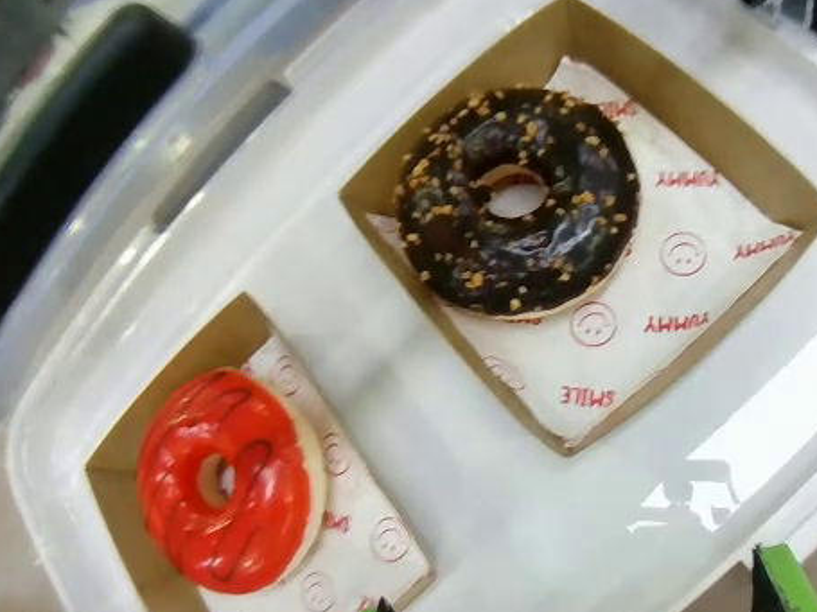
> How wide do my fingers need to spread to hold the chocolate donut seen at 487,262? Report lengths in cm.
9.0 cm
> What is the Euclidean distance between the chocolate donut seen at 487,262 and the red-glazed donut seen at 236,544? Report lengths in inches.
5.4 in
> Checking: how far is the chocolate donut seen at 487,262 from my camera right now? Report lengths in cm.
23.0 cm
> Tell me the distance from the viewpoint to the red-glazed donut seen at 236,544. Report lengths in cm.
22.0 cm
